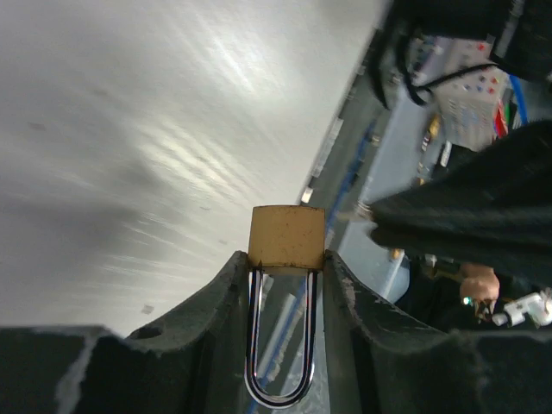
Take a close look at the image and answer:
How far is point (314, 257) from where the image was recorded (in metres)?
0.13

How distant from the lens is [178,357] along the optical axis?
45 mm

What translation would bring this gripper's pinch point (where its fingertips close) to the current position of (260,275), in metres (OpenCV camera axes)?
(-0.010, 0.006, -0.013)

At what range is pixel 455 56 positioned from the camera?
500 mm

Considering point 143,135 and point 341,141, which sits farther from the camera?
point 341,141

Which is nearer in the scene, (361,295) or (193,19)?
(361,295)

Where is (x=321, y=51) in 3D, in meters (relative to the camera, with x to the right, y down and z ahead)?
(0.027, -0.092, 0.220)

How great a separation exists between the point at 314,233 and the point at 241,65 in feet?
0.28

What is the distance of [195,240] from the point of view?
175 millimetres

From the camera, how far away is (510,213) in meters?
0.11

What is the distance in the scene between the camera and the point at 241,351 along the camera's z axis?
3.81 inches

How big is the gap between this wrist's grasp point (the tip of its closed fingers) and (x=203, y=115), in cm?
6.6

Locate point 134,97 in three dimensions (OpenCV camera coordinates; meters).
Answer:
(-0.046, -0.036, 0.124)

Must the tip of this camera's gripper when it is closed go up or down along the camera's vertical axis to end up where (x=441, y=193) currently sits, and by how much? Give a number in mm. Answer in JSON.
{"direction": "up", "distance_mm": 24}

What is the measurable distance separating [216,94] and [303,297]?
20.3 cm

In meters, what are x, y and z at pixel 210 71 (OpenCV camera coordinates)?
(-0.026, -0.054, 0.149)

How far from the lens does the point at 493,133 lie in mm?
573

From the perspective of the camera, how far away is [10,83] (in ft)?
0.31

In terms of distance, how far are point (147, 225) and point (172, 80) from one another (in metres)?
0.06

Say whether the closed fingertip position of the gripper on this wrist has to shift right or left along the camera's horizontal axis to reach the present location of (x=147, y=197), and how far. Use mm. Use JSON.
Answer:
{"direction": "left", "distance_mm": 53}

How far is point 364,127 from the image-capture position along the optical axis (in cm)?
31.7

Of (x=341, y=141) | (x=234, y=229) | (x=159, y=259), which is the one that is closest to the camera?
(x=159, y=259)

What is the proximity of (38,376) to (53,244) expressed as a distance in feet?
0.32

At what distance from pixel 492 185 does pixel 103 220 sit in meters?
0.14

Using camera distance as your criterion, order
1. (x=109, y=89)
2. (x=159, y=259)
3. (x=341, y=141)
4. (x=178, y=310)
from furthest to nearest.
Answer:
(x=341, y=141), (x=159, y=259), (x=109, y=89), (x=178, y=310)

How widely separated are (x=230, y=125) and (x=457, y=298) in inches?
39.93

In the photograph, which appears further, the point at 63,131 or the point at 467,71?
the point at 467,71
